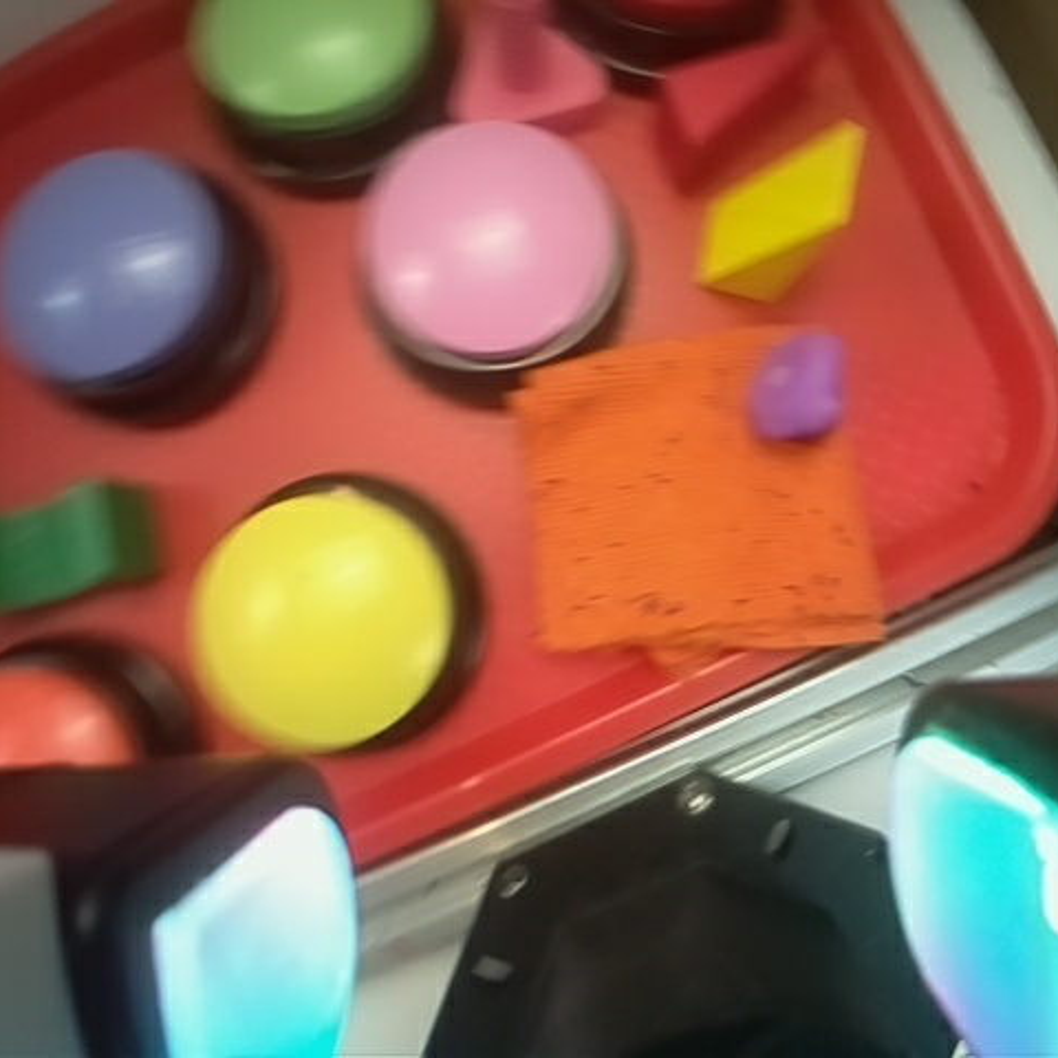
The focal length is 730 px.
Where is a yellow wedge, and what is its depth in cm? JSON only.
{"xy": [783, 208], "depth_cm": 20.8}
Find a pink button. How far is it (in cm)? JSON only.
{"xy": [492, 241], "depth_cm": 20.5}
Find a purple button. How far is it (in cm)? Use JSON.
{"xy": [102, 270], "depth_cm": 19.8}
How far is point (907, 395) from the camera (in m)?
0.245
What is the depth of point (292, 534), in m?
0.202
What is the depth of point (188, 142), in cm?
23.6
